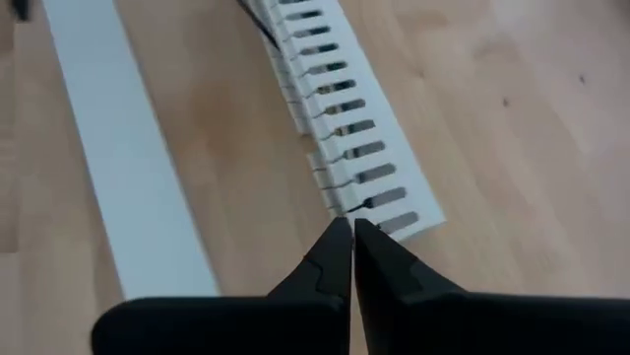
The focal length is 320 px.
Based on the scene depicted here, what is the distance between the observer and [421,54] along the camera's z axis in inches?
10.29

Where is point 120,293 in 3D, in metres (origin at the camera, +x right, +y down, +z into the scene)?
(-0.120, 0.070, 0.194)

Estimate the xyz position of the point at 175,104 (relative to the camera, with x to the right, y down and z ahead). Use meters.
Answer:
(-0.106, -0.056, 0.239)

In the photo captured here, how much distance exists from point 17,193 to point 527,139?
36.2 cm

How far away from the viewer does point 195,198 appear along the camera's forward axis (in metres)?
0.215

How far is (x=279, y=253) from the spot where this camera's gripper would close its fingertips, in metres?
0.107

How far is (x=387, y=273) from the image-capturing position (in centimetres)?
6.8

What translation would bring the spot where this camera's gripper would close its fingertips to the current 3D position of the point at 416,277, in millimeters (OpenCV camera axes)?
(10, 2, -43)

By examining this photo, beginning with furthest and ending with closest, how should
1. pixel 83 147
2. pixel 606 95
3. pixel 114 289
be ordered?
pixel 606 95 → pixel 83 147 → pixel 114 289

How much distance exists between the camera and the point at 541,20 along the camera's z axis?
0.279 metres

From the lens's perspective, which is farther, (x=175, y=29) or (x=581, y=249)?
(x=175, y=29)

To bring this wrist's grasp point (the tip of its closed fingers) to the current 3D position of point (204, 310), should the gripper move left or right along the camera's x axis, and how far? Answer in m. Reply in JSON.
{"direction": "left", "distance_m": 0.023}

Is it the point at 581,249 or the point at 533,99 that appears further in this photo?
the point at 533,99

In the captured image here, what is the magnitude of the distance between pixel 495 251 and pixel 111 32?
0.335m

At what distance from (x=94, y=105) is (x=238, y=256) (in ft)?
0.522

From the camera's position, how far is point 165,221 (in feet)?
0.687

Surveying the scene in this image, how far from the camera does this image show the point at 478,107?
24.6cm

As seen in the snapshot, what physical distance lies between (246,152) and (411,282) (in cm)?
18.2

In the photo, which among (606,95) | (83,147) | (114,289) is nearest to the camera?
(114,289)

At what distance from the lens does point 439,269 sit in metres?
0.206

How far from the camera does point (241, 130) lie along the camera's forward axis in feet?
0.765

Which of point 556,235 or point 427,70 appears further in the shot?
point 427,70

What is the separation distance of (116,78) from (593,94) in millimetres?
376

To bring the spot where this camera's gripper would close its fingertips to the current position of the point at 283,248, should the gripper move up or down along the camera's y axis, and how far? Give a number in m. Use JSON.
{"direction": "down", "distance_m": 0.026}

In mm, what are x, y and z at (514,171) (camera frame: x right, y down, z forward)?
(143, -6, 230)

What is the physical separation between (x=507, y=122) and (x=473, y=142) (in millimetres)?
34

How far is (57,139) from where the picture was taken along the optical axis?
22.6 cm
